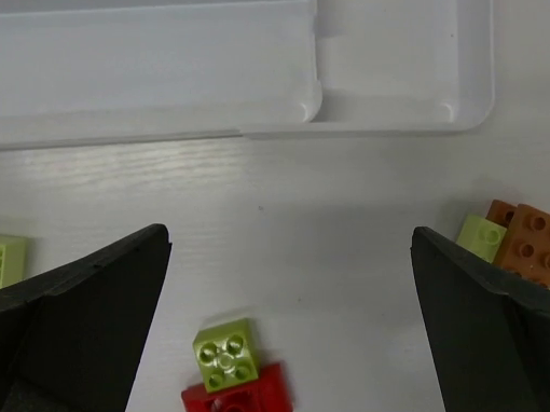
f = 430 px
Measured from the camera, the orange-brown brick at column 536, row 243 is 9.1 inches away.
The lime green brick at column 224, row 346 is approximately 1.3 inches in width.
The distance separating the orange-brown brick at column 536, row 243 and the lime green brick at column 224, row 346 is roughly 7.3 inches.
The camera's distance to the lime green brick at column 224, row 346 comes out to 9.7 inches.
